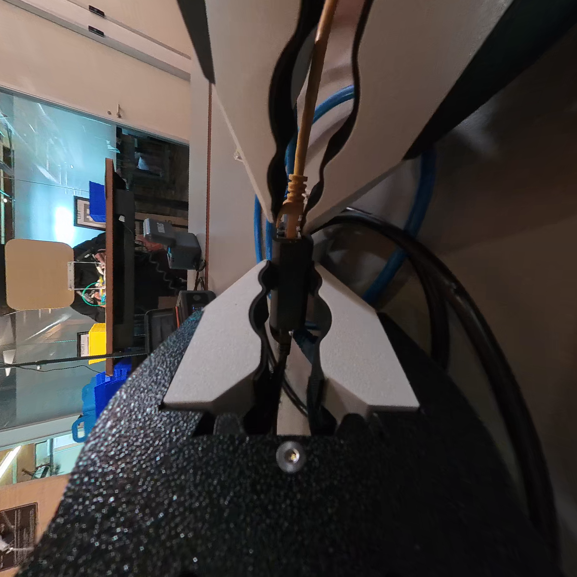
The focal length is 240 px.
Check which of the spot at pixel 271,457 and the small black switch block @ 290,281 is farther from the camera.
The small black switch block @ 290,281.
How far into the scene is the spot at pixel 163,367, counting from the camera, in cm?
7.2 cm.
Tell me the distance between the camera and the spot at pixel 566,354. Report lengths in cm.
7.2 cm.
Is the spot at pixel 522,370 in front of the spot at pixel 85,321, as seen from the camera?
Yes.
